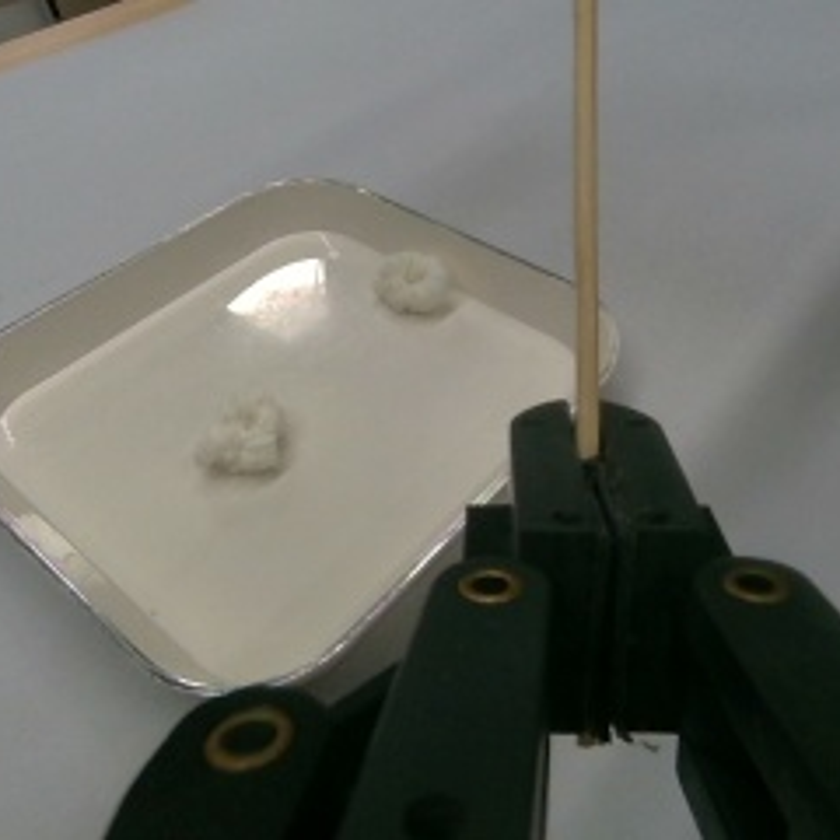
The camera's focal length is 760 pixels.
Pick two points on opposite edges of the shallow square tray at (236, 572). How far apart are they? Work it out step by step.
Real span ≈ 15.1 cm
Edges: (71, 586), (429, 221)
Span in the image = √((429 − 71)² + (586 − 221)²) = 511 px
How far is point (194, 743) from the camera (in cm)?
5.7
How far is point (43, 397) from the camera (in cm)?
22.6
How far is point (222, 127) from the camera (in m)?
0.34
